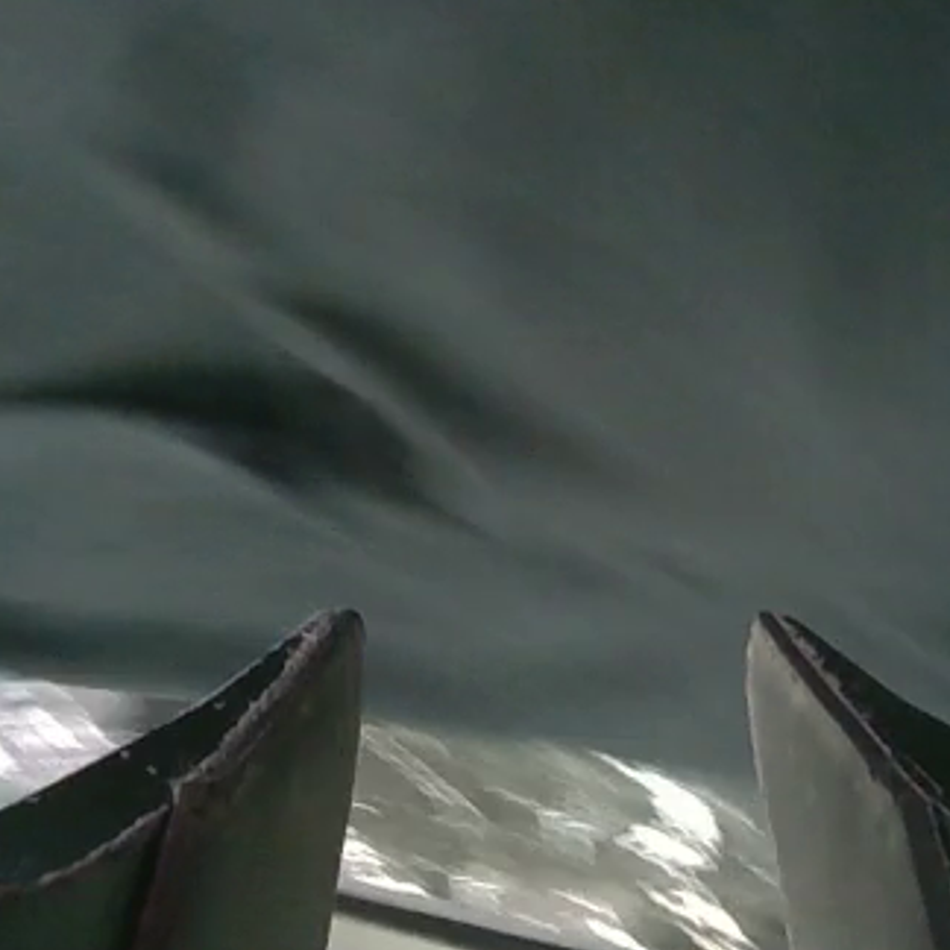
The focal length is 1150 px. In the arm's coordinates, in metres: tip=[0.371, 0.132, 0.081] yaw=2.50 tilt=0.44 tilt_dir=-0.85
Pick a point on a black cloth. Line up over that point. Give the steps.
Black cloth: pixel (558, 227)
Going straight down, the gripper lands at: (734, 326)
Gap right in the picture ≈ -0.033 m
Gap up in the picture ≈ 0.012 m
Picture right, in the arm's axes = (cos(yaw), sin(yaw)) = (cos(2.50), sin(2.50)) = (-0.801, 0.598)
Picture up, in the arm's axes = (-sin(yaw), cos(yaw)) = (-0.598, -0.801)
Move = gap right × picture right + gap up × picture up = -0.033 × (-0.801, 0.598) + 0.012 × (-0.598, -0.801) = (0.019, -0.029) m
Goal = tip + move = (0.371, 0.132) + (0.019, -0.029) = (0.390, 0.103) m
Distance to move = √(0.019² + (-0.029)²) = 0.035 m
Already lined up (within 0.02 m)? 0.035 ≥ 0.02, so no
